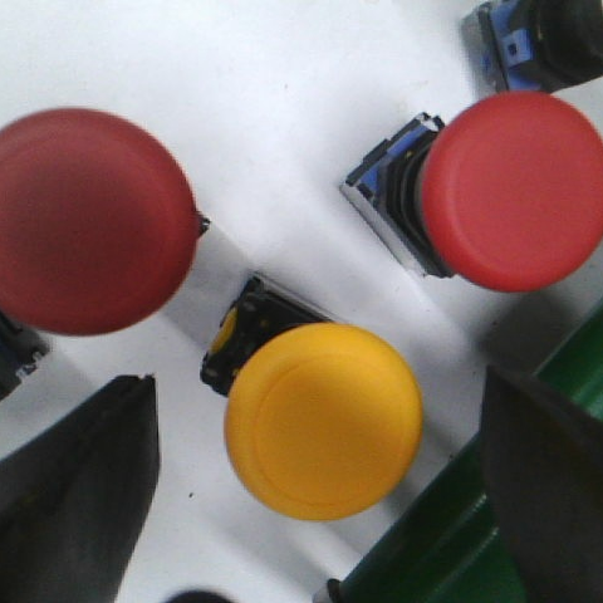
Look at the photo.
Express, in the camera's frame, the shift needed to bring the yellow button located at [323, 421] to the location of the red button located at [77, 219]: left/right, up/down, forward/back.

Left by 40 millimeters, up by 36 millimeters and back by 13 millimeters

Compared with 60 millimeters, is the yellow button located at [323, 421] narrower? True or false?

True

